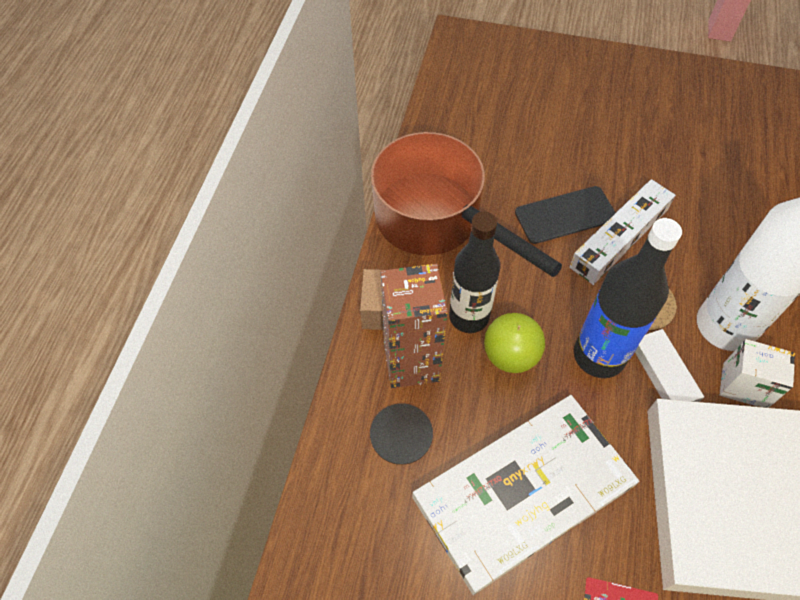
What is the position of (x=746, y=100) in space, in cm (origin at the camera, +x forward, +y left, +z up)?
(127.4, -62.0, 35.7)

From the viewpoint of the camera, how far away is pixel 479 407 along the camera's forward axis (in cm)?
98.0

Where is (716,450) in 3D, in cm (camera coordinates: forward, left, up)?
(90.2, -40.0, -19.0)

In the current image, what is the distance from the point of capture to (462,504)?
0.886 m

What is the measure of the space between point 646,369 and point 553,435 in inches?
7.15

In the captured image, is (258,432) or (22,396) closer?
(258,432)

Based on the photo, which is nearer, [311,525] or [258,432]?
[311,525]

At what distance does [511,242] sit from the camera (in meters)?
0.988

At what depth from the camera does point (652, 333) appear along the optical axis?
1.012 m

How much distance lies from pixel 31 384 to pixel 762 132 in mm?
1852

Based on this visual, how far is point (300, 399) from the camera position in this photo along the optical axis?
1.713 m

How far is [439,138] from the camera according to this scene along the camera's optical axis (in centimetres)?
111.5

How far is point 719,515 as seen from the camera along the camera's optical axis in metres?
0.861

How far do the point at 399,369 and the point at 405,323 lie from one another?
12.6 cm

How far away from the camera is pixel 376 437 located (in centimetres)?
95.5

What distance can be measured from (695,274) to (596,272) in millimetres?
165

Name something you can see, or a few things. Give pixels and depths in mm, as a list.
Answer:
- bottle [475, 277]: 914 mm

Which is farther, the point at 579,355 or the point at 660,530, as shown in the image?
the point at 579,355
